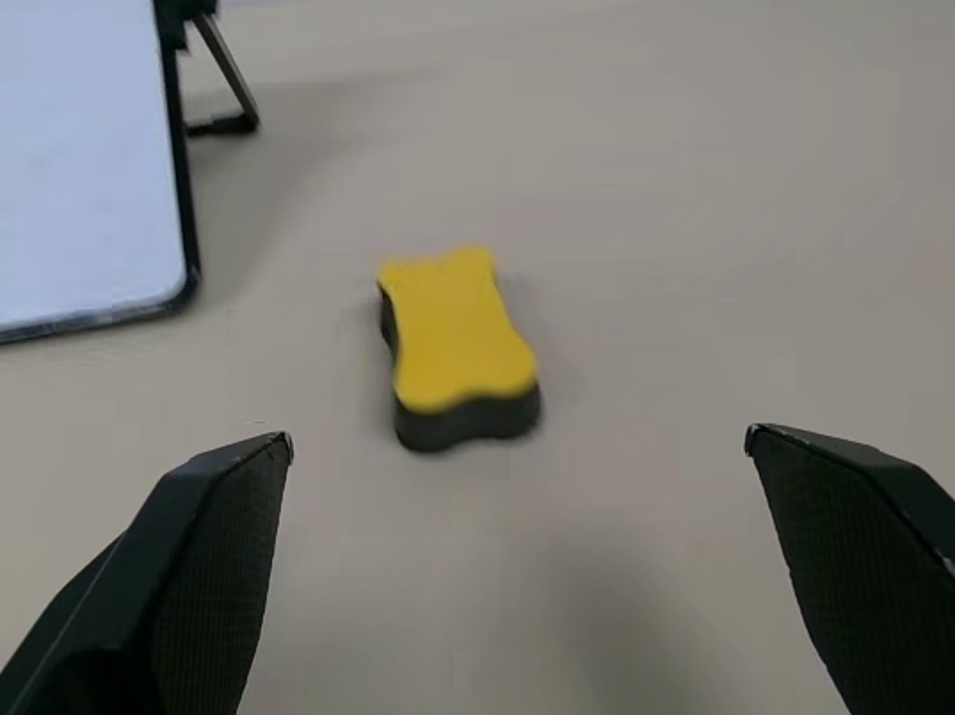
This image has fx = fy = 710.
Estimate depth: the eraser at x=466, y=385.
Roughly 172 mm from the viewpoint.

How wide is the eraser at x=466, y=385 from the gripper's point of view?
It's about 33 mm across.

